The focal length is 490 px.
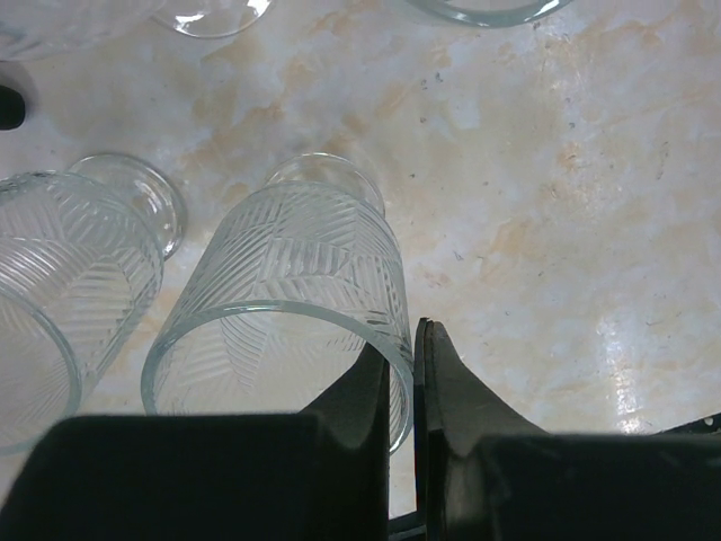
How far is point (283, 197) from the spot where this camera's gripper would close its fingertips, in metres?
0.059

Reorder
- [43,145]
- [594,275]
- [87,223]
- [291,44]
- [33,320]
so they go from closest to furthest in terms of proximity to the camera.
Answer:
1. [33,320]
2. [87,223]
3. [291,44]
4. [43,145]
5. [594,275]

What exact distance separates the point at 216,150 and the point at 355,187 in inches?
2.51

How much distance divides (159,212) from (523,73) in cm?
17.8

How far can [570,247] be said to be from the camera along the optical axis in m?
0.246

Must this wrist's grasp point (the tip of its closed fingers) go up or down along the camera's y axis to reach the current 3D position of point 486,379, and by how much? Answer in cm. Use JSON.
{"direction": "down", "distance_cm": 4.6}

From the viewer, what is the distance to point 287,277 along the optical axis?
12.0cm

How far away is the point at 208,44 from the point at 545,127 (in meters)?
0.151

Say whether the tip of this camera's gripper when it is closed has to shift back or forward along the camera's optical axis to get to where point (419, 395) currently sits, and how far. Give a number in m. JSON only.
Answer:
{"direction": "back", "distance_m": 0.058}

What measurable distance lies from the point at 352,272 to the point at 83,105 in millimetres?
159

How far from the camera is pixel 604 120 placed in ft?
0.709

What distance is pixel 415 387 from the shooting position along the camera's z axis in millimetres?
94

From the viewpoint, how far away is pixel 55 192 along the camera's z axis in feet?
0.546

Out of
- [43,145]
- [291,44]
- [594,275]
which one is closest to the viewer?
[291,44]

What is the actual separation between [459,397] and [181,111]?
0.186 metres

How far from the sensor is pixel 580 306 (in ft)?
0.859

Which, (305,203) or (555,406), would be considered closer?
(305,203)

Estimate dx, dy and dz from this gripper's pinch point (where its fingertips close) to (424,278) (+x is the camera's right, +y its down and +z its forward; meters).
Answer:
(0.018, -0.015, 0.106)

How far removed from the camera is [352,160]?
22.6 centimetres

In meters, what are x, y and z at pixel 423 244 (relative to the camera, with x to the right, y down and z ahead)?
(0.032, -0.013, 0.245)

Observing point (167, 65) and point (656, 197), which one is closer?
point (167, 65)

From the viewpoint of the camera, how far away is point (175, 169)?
22.9 cm

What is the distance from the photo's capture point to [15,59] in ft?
0.687

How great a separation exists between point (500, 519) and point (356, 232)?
0.118 m

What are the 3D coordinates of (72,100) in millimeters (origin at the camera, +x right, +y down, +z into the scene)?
(-120, -71, 217)

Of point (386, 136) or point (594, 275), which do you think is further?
point (594, 275)

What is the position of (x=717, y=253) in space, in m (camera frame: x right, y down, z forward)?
(0.195, -0.010, 0.246)
